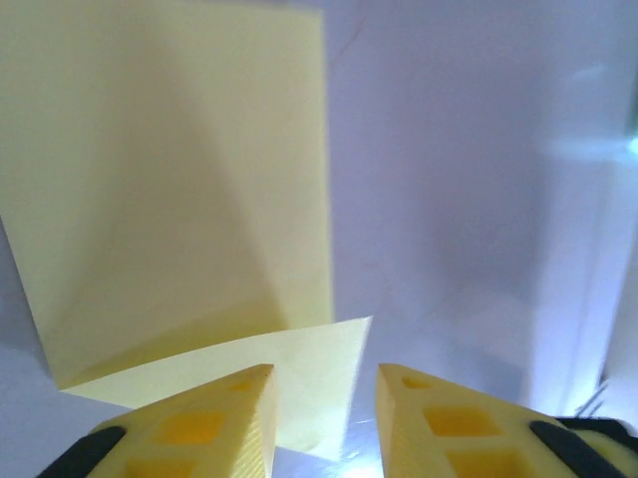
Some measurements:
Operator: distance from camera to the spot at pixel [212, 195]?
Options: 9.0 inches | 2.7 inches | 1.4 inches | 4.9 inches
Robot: 4.9 inches
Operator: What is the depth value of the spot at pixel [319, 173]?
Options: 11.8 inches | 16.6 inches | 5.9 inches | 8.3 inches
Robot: 5.9 inches
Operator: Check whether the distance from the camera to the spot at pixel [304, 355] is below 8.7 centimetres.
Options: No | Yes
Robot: No
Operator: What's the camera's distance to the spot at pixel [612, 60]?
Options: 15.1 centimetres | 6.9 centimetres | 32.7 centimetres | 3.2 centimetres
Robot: 32.7 centimetres
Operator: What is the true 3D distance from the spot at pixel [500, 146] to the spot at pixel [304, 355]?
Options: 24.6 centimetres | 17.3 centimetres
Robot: 17.3 centimetres
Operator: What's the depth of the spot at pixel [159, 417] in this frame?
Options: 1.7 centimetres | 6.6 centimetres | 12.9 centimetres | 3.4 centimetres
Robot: 6.6 centimetres
